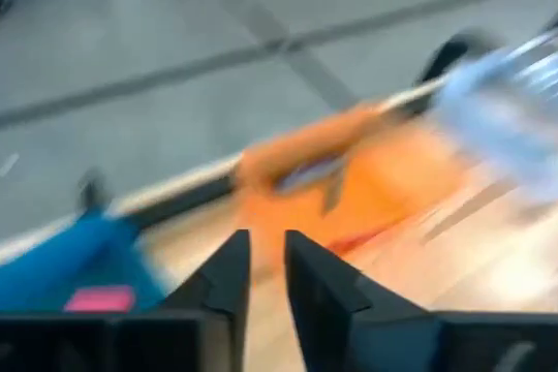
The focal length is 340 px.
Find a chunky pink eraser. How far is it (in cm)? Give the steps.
Pixel: (110, 299)
Edge pixels: (70, 298), (134, 298)
Size in the image = 134 - 70 = 64 px
Physical size ~ 4.9 cm
Distance = focal length * physical size / size in the image = 340 * 4.9 / 64 = 26.0 cm
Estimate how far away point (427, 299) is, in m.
0.291
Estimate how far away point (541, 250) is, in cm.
33.0
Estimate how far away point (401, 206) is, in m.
0.344
